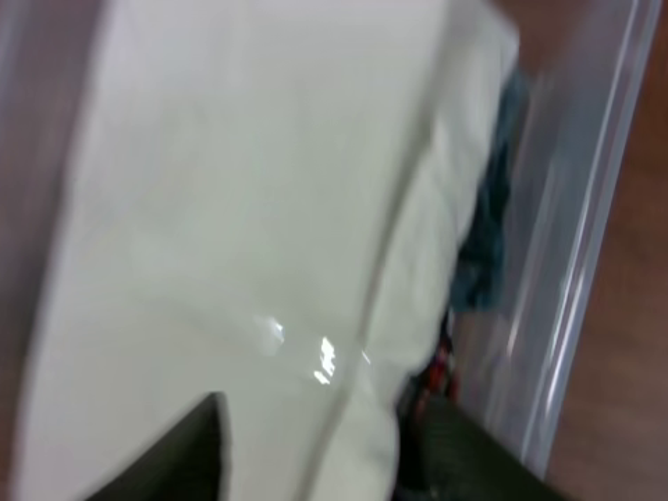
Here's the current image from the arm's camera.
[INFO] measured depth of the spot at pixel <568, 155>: 270 mm
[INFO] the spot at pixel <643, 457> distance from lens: 248 mm
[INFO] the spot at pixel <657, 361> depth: 250 mm
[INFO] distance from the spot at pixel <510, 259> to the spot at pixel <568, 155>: 72 mm
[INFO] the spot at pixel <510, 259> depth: 271 mm
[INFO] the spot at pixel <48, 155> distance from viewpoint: 351 mm
